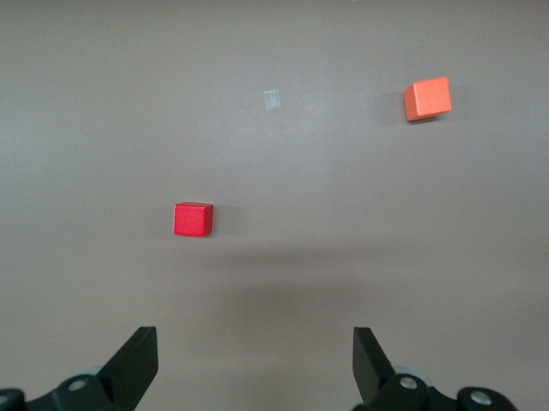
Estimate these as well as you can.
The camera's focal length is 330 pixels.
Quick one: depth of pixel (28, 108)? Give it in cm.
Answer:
Around 56.5 cm
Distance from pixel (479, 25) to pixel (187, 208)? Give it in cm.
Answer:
Around 53.7 cm
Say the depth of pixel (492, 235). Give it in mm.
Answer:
Around 543 mm
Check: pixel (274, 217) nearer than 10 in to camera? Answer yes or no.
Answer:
No
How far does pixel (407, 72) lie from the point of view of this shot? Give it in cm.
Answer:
Around 52.4 cm
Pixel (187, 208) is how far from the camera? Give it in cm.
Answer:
Around 52.2 cm
